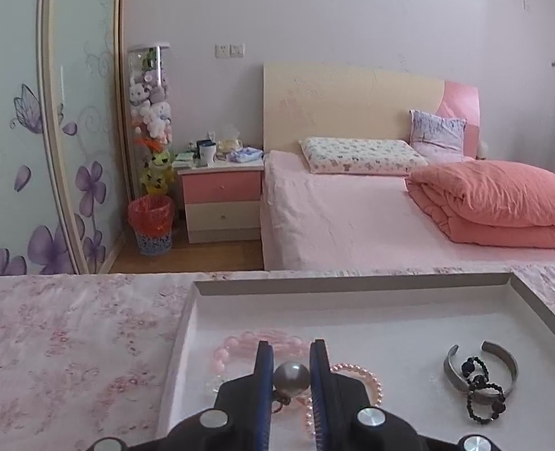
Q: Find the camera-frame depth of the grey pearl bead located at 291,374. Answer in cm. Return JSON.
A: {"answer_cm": 11.2}
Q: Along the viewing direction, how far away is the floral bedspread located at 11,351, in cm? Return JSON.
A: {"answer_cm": 23.6}
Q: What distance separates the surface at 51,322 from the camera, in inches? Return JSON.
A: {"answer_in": 11.0}
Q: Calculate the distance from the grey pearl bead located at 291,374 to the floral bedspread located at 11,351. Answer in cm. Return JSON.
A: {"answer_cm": 28.8}
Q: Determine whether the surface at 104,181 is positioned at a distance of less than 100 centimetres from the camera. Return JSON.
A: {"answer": false}
